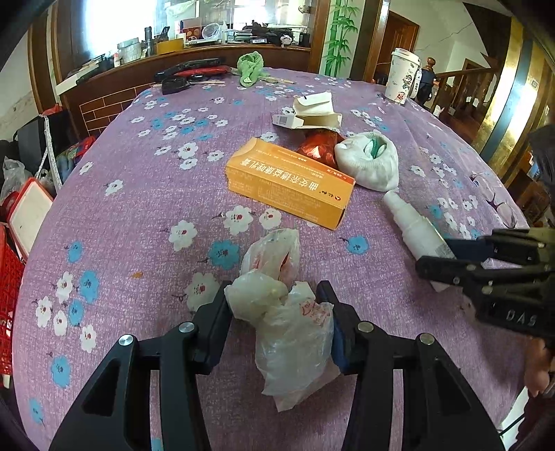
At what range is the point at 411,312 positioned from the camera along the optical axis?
12.7 cm

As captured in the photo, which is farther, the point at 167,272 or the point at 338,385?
the point at 167,272

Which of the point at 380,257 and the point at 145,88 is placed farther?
the point at 145,88

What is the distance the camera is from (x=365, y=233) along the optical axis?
0.168m

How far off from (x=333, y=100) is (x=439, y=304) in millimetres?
425

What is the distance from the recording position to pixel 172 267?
0.438 feet

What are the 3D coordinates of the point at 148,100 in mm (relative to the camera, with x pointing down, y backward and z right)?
(-276, -329, -271)

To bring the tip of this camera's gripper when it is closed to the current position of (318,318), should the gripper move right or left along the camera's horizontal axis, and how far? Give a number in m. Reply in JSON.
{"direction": "right", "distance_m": 0.019}

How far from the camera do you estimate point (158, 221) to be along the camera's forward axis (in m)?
0.155

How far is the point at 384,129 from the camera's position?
1.071 ft

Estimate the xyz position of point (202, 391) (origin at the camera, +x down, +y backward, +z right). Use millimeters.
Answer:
(90, -89, -41)

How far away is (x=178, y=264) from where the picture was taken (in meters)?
0.136

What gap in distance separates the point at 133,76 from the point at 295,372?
0.994m

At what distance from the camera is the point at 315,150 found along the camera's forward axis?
194 millimetres

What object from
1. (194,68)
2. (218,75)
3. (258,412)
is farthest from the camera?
(218,75)

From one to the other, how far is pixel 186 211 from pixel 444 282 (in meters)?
0.207

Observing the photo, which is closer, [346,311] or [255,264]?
[346,311]

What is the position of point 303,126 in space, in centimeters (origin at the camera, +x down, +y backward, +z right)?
(-10.1, -18.9, 2.6)

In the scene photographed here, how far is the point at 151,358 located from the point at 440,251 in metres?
0.190

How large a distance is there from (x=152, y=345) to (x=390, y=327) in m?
0.141

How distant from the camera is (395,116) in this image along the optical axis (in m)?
0.387

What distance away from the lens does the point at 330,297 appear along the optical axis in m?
0.103

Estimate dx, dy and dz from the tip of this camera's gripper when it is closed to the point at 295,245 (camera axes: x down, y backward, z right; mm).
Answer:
(-27, 11, 11)

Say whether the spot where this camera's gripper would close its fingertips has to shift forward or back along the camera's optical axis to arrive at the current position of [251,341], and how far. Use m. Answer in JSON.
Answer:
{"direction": "back", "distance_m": 0.019}

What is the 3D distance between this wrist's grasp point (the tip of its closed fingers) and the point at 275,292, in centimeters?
3.6

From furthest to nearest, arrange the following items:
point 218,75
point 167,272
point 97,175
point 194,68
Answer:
point 218,75 → point 194,68 → point 97,175 → point 167,272

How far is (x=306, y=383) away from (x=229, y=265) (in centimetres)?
8.9
